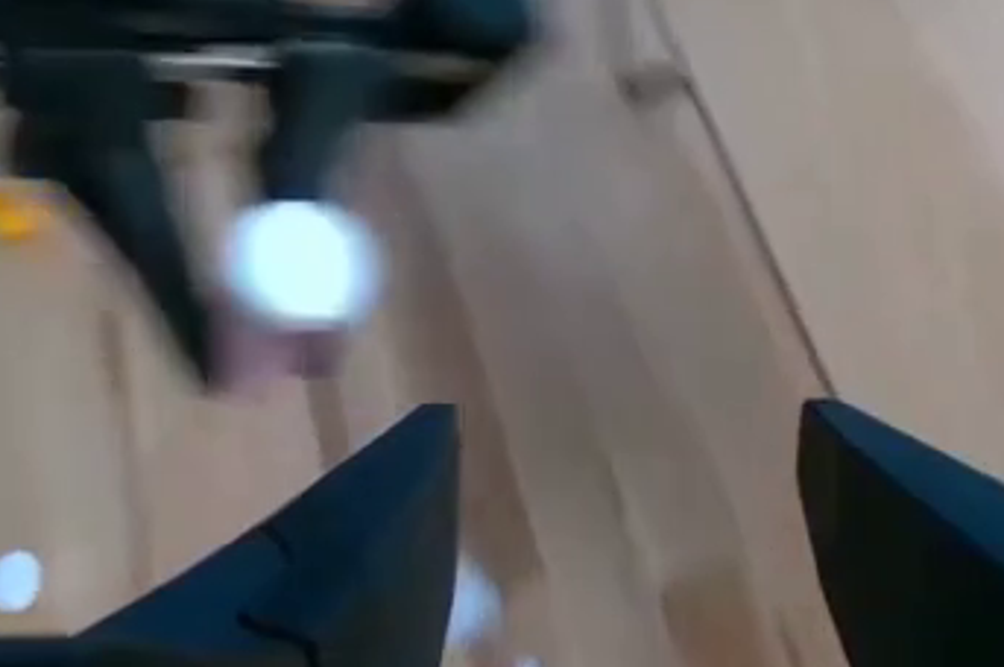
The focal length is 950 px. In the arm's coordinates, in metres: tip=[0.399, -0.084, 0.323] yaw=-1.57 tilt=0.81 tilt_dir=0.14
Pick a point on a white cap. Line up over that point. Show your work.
White cap: at (311, 244)
Going straight down, the gripper lands at: (691, 649)
Offset right in the image ≈ -0.083 m
Offset up in the image ≈ 0.076 m
Image right, in the arm's axes = (cos(yaw), sin(yaw)) = (cos(-1.57), sin(-1.57)) = (0.001, -1.000)
Image up, in the arm's axes = (-sin(yaw), cos(yaw)) = (1.000, 0.001)
Move = offset right × image right + offset up × image up = -0.083 × (0.001, -1.000) + 0.076 × (1.000, 0.001) = (0.076, 0.083) m
Target = tip + move = (0.399, -0.084) + (0.076, 0.083) = (0.475, -0.001) m
Distance to move = √(0.076² + 0.083²) = 0.113 m
Lined up already (within 0.02 m)? 0.113 ≥ 0.02, so no
